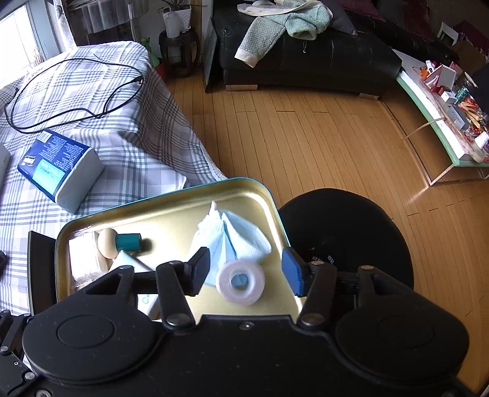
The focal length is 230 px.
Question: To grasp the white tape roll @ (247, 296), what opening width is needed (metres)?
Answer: 0.05

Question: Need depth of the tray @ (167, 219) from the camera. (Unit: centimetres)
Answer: 28

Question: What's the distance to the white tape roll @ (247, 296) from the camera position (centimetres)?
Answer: 21

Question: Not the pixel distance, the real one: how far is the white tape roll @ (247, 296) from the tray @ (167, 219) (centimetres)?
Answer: 14

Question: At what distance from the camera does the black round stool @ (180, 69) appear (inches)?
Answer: 41

